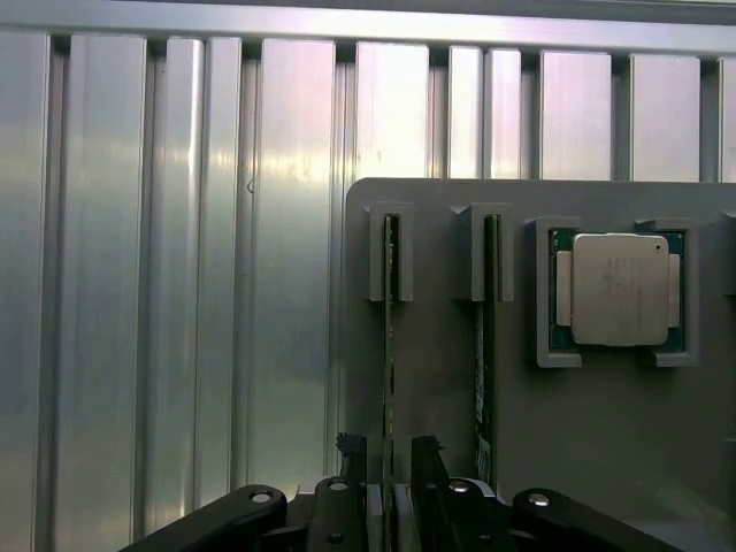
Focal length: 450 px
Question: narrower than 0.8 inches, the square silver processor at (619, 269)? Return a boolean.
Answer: false

